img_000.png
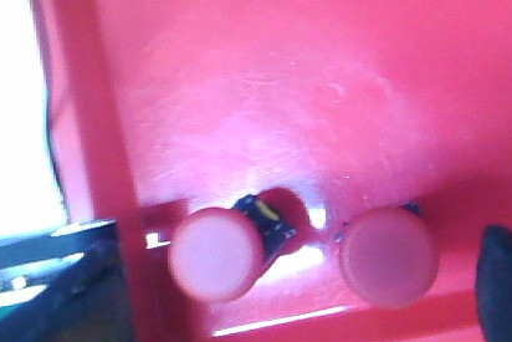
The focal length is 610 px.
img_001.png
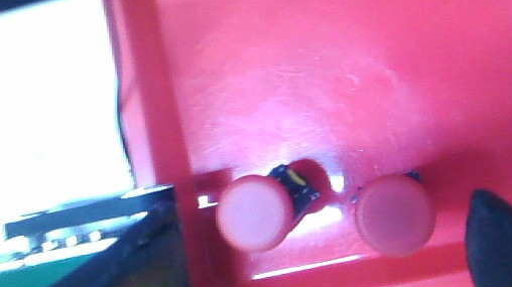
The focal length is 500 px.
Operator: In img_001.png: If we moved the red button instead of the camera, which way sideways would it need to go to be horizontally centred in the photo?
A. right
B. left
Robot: B
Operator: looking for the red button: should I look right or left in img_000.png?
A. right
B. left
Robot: A
